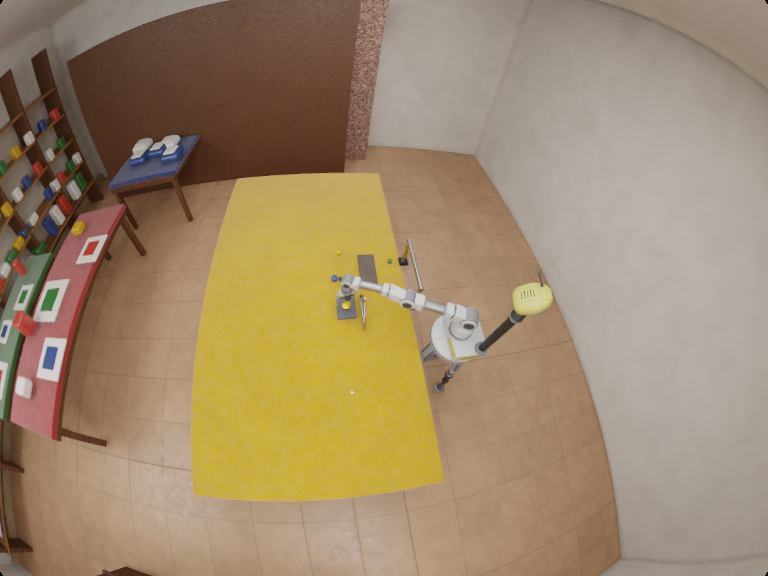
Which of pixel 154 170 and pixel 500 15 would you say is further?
pixel 500 15

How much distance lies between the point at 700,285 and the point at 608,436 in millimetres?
1818

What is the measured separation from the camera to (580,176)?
2503 millimetres

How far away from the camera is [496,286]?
121.08 inches

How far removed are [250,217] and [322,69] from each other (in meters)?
1.928

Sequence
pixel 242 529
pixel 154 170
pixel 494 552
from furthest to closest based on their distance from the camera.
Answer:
1. pixel 154 170
2. pixel 494 552
3. pixel 242 529

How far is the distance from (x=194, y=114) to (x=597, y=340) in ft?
17.426

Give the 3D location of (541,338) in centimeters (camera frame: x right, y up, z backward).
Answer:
(171.3, -54.9, -277.8)

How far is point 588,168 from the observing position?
2364 millimetres

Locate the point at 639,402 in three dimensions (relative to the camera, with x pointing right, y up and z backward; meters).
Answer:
(2.431, -1.089, -1.814)

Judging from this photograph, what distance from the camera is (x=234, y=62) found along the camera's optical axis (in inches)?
84.99

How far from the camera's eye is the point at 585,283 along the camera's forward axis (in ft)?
8.605

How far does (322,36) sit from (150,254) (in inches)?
123.71

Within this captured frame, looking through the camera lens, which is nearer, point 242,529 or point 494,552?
point 242,529

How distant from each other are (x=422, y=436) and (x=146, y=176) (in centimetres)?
360.0

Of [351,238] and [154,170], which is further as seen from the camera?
[154,170]

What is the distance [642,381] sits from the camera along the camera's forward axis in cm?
181.9

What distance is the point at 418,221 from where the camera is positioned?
11.352 feet

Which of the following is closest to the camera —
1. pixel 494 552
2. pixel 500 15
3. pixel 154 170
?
pixel 494 552

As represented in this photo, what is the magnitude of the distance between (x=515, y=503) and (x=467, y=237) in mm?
2976

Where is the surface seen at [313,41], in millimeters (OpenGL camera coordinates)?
(-745, 2604, -2189)

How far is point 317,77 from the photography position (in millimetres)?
2571

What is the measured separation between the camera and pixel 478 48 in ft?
9.876
